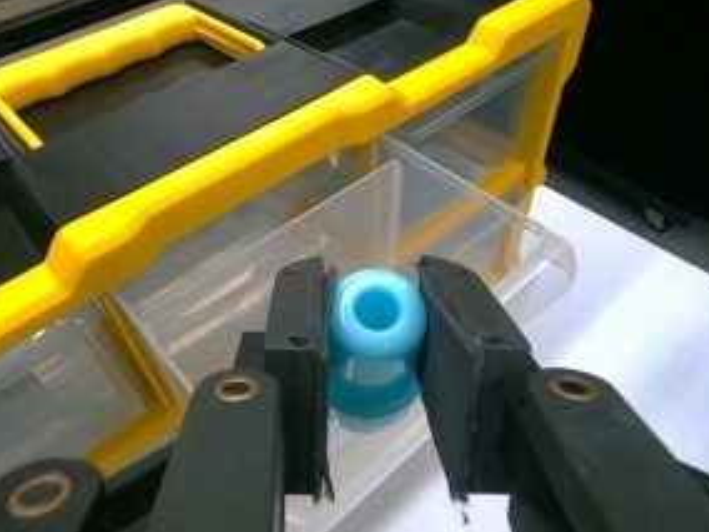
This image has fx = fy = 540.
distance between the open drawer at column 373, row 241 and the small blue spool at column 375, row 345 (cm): 14
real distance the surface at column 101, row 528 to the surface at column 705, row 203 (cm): 140
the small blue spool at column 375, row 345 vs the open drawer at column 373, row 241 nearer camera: small blue spool
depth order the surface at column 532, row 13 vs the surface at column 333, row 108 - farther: surface at column 532, row 13
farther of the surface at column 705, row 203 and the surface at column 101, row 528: surface at column 705, row 203
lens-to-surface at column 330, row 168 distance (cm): 22
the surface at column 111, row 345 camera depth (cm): 18
